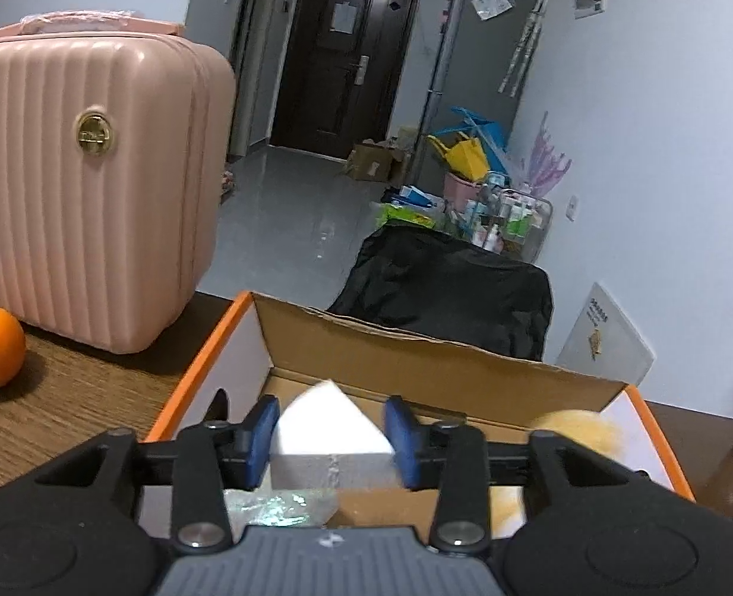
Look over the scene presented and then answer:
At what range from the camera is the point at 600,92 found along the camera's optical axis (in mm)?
1429

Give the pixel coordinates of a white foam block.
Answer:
[329,428]

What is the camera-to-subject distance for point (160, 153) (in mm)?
235

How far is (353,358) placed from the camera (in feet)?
1.09

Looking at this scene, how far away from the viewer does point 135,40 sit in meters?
0.20

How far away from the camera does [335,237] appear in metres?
2.74

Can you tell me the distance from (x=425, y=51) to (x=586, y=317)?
11.811 feet

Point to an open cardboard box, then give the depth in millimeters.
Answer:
(240, 350), 287 millimeters

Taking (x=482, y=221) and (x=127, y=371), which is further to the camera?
(x=482, y=221)

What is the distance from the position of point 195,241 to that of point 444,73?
2573mm

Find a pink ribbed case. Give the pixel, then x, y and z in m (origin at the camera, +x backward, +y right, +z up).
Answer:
(56,196), at (-0.231, -0.199, 0.066)

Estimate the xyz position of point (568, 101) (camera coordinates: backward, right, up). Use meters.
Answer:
(-1.727, 0.932, 0.879)

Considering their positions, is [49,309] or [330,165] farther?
[330,165]

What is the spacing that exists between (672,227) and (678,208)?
0.176 ft

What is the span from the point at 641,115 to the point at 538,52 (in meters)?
1.40

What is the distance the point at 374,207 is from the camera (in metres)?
2.90

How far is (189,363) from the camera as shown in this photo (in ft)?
1.08

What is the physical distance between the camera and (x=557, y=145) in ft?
5.95

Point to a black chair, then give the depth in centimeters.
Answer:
(448, 291), 106.6 centimeters

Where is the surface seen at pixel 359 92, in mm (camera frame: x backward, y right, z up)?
(-4141, -49, 2058)

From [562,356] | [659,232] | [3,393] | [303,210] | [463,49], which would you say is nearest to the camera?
[3,393]
